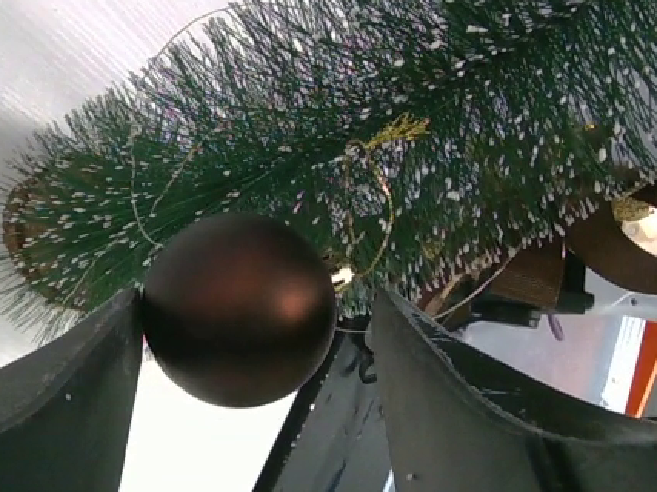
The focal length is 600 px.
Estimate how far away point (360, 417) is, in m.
0.504
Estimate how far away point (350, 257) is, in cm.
18.3
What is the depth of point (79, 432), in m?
0.097
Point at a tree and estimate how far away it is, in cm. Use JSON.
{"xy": [460, 88], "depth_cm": 16.5}
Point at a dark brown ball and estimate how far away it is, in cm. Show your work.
Position in the image: (237, 308)
Endpoints: (239, 214), (239, 408)
Apparent size = 408 - 214 = 194 px
Real size ≈ 4.7 cm
Depth = focal length · real size / apparent size = 600 · 4.7 / 194 = 14.5 cm
